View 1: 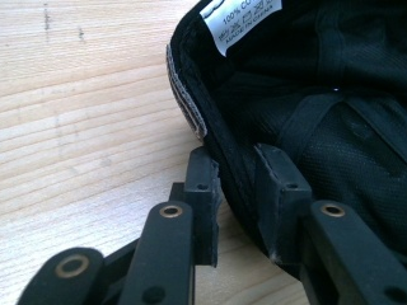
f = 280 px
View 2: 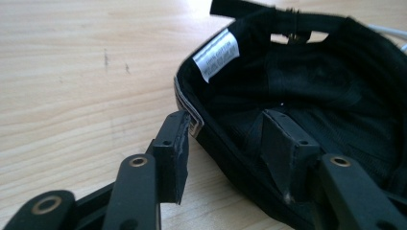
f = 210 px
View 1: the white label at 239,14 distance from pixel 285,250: 80 mm
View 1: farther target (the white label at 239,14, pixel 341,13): pixel 341,13
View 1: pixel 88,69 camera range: 171 mm
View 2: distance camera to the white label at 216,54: 134 mm
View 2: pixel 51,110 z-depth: 180 mm
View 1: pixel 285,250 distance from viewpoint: 78 mm
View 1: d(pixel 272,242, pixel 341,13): 128 mm
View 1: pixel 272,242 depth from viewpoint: 80 mm
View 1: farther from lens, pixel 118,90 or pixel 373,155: pixel 118,90
